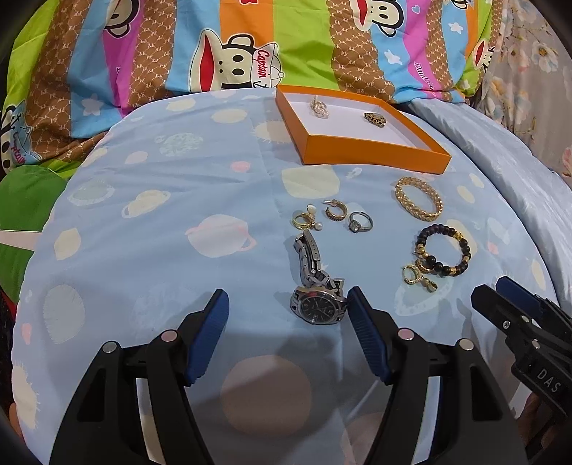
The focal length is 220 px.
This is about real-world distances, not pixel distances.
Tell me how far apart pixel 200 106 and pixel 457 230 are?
1.273 ft

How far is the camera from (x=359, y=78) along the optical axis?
16.65 inches

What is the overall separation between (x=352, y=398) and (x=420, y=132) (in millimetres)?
347

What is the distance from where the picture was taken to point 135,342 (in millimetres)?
96

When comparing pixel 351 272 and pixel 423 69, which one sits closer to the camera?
pixel 351 272

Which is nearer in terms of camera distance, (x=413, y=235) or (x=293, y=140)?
(x=413, y=235)

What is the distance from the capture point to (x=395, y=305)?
128 mm

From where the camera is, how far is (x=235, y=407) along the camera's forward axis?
0.085m

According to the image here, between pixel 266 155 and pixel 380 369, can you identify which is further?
pixel 266 155

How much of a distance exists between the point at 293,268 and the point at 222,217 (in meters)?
0.065

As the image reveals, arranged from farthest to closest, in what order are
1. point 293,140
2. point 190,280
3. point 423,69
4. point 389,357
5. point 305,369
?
point 423,69 > point 293,140 > point 190,280 > point 305,369 > point 389,357

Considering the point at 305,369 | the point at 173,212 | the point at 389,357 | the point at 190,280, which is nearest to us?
the point at 389,357

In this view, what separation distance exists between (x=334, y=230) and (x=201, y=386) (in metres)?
0.137

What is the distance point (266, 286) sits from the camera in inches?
5.15

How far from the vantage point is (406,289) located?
13.6 centimetres

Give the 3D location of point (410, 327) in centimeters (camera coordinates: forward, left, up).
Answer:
(11.8, -8.1, -6.2)

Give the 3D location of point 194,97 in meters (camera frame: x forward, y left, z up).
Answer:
(0.326, 0.166, 0.246)

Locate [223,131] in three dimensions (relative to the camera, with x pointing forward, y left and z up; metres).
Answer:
(0.244, 0.077, 0.123)

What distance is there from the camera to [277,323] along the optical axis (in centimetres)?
11.7

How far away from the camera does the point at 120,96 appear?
0.350 meters

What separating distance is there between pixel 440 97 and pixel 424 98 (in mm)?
144

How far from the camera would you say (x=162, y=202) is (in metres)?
0.164

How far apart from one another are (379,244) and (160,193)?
0.186 m
